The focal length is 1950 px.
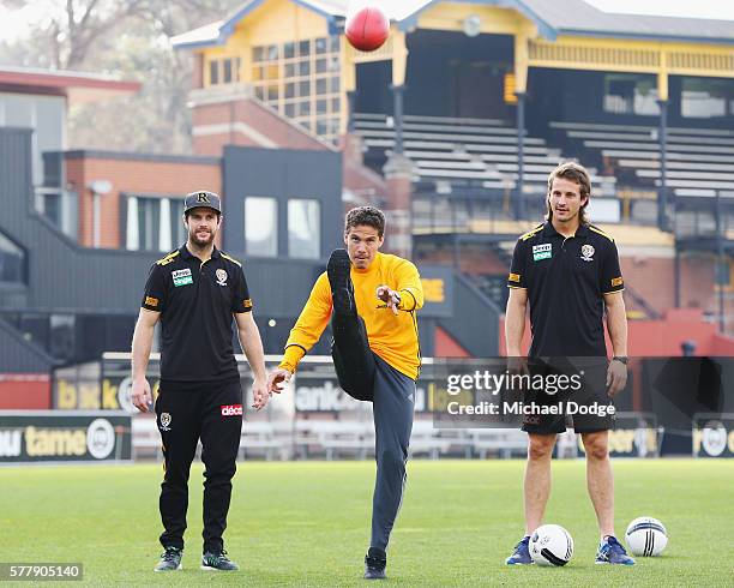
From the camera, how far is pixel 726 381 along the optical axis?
127ft

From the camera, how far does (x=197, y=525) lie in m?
16.4

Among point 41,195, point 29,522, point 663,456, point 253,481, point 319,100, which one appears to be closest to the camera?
point 29,522

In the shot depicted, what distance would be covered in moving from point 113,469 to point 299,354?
19.6 metres

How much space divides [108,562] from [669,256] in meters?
49.1

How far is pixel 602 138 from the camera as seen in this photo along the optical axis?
204 feet

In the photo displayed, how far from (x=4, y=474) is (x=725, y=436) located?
1540 centimetres

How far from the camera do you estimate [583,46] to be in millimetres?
60219

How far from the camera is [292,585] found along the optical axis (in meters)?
10.3

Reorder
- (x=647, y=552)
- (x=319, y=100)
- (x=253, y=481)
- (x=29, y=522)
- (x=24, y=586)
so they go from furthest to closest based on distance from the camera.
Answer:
(x=319, y=100) → (x=253, y=481) → (x=29, y=522) → (x=647, y=552) → (x=24, y=586)

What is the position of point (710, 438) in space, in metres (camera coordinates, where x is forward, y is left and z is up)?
(37.12, -6.55, -2.75)

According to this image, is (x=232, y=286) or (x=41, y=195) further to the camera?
(x=41, y=195)

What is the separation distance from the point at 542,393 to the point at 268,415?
85.8 feet

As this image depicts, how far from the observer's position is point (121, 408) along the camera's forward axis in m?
37.4

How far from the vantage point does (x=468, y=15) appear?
5791 cm

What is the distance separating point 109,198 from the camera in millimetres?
48781

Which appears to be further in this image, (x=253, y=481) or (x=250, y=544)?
(x=253, y=481)

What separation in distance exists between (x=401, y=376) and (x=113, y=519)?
294 inches

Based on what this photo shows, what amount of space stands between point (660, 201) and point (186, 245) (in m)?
49.0

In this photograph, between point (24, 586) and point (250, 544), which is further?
point (250, 544)

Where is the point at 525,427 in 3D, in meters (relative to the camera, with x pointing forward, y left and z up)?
(11.34, -0.93, -0.78)

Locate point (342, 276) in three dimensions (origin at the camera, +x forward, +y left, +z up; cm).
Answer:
(1010, 13, 9)

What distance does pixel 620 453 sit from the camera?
36.2 m
